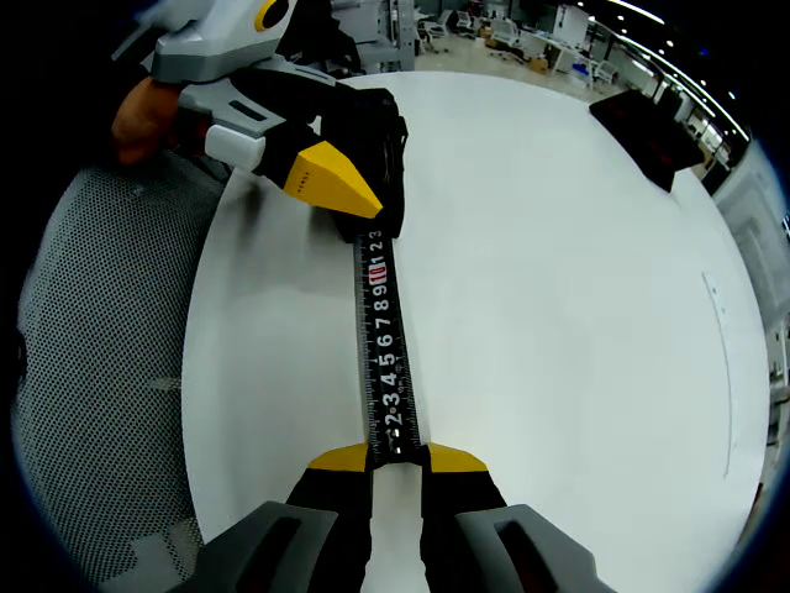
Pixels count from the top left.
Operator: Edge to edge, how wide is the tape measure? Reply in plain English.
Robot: The tape measure is roughly 0.022 meters across.
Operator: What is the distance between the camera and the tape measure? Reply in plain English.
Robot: The z-distance from the camera to the tape measure is 0.109 meters.
